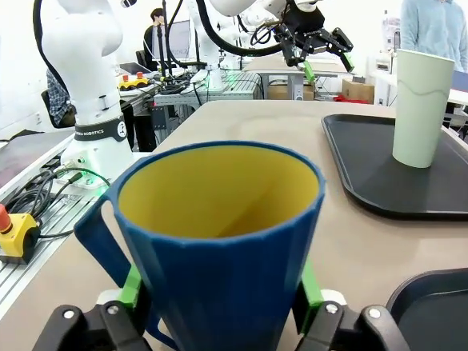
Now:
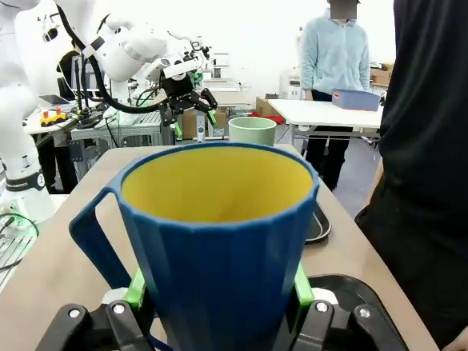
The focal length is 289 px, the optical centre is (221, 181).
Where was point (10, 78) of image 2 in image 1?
[89, 5]
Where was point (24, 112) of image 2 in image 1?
[104, 44]
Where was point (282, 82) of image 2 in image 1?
[368, 66]
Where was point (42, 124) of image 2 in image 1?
[122, 88]
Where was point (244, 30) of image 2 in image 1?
[330, 10]
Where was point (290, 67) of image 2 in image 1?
[377, 51]
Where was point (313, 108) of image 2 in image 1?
hidden
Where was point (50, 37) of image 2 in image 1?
[130, 3]
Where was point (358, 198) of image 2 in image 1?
hidden
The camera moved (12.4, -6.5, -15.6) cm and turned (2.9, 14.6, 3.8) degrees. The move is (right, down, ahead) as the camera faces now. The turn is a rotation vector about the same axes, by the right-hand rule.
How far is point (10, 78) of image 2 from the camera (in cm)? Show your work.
Match in image 1: (89, 5)
Lens distortion: too large to triangulate
Depth ≈ 58.4 cm
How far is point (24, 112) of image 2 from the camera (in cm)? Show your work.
Match in image 1: (104, 44)
Lens distortion: too large to triangulate
Depth ≈ 63.4 cm
